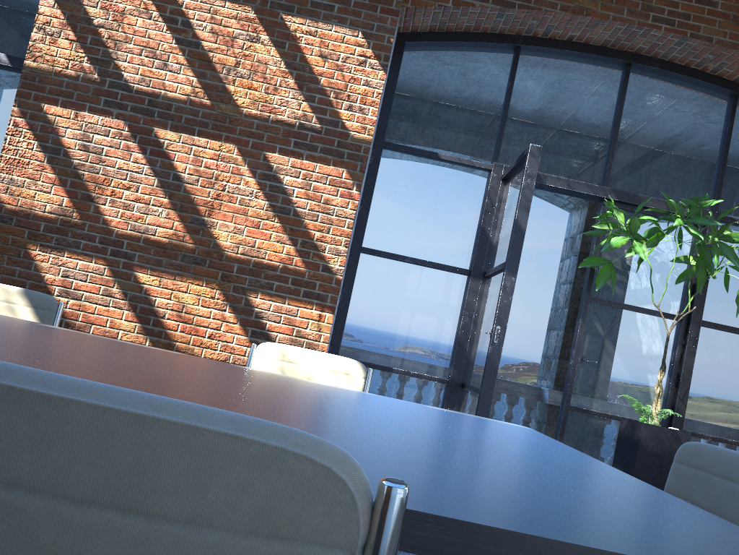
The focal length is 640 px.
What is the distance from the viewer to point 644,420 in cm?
417

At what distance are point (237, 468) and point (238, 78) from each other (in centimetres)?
435

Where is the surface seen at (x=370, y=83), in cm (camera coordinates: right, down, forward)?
(1, -151, 441)

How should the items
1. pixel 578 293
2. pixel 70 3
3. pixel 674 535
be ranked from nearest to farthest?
pixel 674 535 < pixel 70 3 < pixel 578 293

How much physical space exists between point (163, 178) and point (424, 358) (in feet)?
7.37

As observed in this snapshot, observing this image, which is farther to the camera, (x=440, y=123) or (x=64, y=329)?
(x=440, y=123)

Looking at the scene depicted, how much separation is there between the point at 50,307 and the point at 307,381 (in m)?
1.29

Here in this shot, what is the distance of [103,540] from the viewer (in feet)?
1.46

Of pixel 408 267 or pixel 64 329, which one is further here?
pixel 408 267

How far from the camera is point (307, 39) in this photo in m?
4.42

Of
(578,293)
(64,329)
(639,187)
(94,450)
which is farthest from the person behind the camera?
(578,293)

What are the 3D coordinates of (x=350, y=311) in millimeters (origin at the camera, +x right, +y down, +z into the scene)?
(-143, 60, 4786)

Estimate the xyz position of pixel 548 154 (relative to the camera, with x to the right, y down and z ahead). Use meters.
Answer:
(1.38, -1.14, 4.91)

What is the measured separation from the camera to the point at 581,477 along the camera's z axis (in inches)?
54.7

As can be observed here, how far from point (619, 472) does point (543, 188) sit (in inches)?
142

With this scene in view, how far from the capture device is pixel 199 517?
45cm

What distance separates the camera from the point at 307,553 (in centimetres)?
46

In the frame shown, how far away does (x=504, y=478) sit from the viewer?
116cm

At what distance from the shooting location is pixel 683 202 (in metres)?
4.91

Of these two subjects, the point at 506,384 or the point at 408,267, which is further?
the point at 506,384

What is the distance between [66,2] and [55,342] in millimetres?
3491

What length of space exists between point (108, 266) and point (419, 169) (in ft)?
7.67

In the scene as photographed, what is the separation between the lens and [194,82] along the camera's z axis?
4.38 meters
